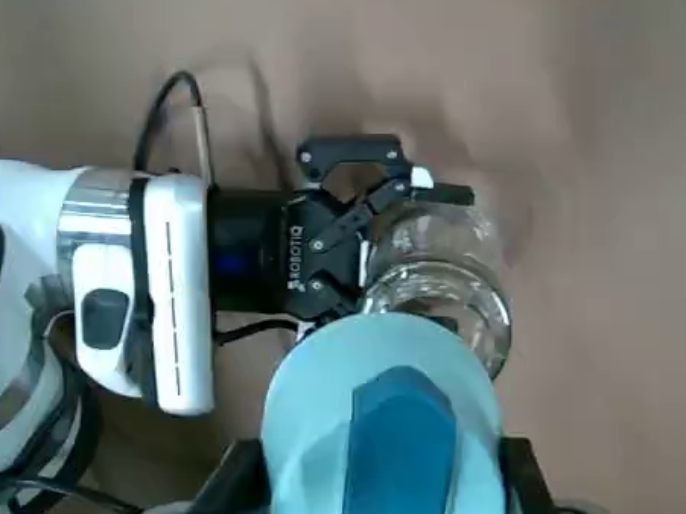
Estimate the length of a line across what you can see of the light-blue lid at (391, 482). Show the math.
Real span ≈ 2.1 cm
Opposite edges: (346, 479), (450, 488)
Span in the image = √((450 − 346)² + (488 − 479)²) = 104 px
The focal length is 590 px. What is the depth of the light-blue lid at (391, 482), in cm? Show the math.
Distance from the camera = focal length × real span / span in the image = 590 × 2.1 / 104 = 11.9 cm
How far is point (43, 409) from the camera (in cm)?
31.6
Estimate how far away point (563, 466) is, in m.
0.428
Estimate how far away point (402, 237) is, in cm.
30.2
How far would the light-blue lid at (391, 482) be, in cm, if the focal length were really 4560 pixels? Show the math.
Distance from the camera = focal length × real span / span in the image = 4560 × 2.1 / 104 = 92.1 cm
